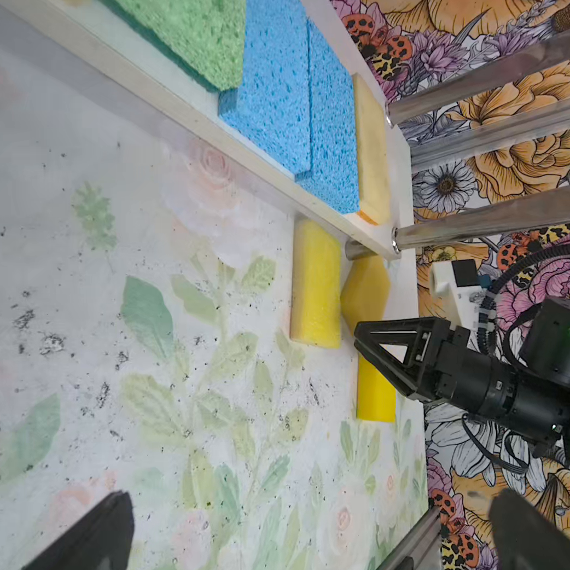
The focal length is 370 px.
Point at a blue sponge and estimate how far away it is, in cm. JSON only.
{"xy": [332, 182], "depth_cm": 28.1}
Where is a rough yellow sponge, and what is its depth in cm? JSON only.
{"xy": [318, 249], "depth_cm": 38.3}
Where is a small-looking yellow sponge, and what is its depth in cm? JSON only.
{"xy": [365, 292], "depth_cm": 46.8}
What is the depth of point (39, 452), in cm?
17.3
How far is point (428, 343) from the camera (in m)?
0.343
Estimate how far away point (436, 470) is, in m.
0.774
